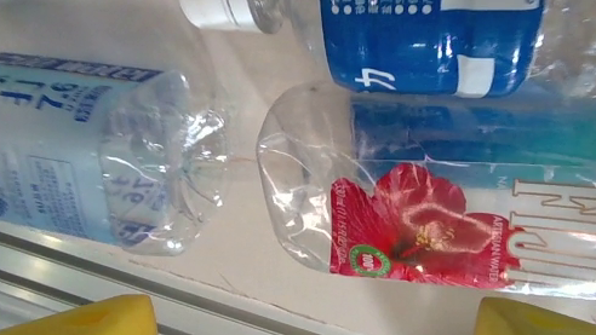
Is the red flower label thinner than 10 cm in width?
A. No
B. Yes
B.
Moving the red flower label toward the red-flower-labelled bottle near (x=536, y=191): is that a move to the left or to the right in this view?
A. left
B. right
B.
